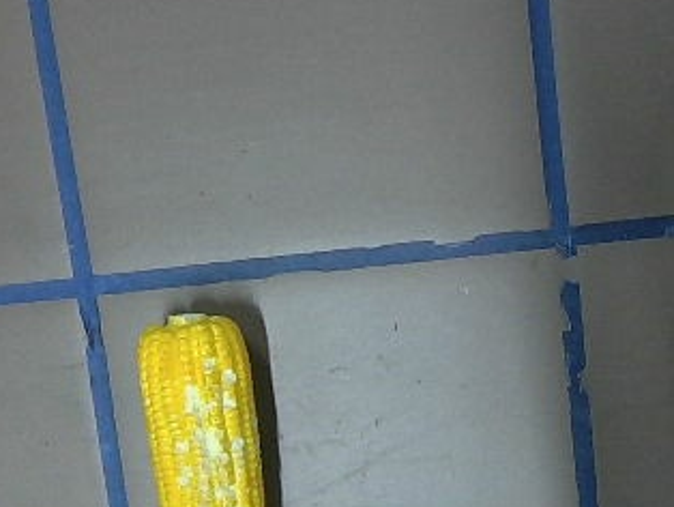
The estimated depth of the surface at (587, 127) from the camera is 47.0cm.
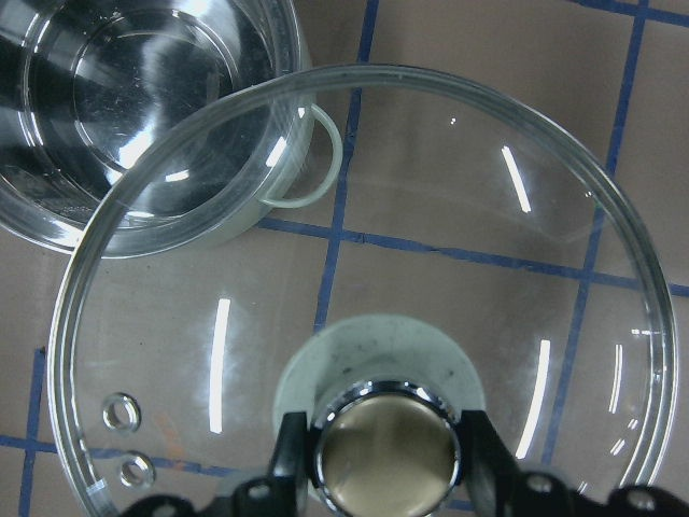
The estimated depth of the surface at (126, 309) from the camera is 45.4cm.
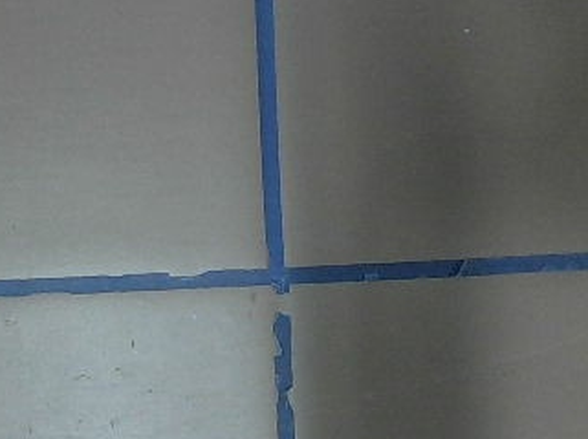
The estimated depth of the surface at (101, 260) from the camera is 48.2cm.
